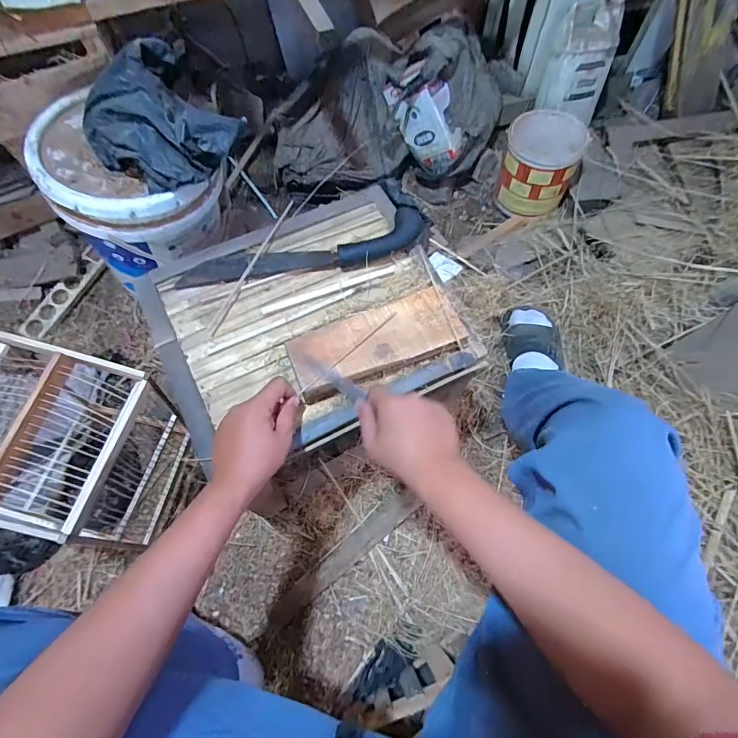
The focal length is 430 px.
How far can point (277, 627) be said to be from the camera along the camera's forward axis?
2.420 feet

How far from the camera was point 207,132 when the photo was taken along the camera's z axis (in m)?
0.686

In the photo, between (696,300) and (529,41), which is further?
(529,41)

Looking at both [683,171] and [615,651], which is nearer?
[615,651]

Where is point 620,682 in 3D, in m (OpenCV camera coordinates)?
(0.172, 0.215, 0.291)

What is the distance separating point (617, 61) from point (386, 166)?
805 millimetres

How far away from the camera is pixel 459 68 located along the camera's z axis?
1059mm

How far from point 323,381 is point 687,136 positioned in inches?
48.28

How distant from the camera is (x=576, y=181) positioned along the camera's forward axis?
42.83 inches

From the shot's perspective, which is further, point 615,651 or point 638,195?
point 638,195

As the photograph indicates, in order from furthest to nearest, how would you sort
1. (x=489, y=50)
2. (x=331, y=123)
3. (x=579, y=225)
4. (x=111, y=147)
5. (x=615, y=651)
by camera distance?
(x=489, y=50)
(x=331, y=123)
(x=579, y=225)
(x=111, y=147)
(x=615, y=651)

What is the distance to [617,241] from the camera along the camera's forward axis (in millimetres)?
988

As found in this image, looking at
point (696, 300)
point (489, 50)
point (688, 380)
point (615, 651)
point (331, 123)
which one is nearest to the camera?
point (615, 651)

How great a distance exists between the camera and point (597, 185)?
3.546 feet

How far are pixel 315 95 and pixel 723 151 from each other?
3.478 ft

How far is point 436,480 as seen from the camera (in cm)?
42.8

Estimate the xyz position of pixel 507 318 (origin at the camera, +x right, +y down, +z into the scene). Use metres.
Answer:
(0.314, -0.115, 0.962)

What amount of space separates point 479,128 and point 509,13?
0.371m

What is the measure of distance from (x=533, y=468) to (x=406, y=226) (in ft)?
1.258

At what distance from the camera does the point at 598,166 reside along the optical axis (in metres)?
1.099

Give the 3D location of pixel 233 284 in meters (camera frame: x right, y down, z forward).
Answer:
(-0.196, -0.122, 0.613)

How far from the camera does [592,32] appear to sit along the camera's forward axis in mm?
1043

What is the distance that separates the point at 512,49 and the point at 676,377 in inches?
39.74
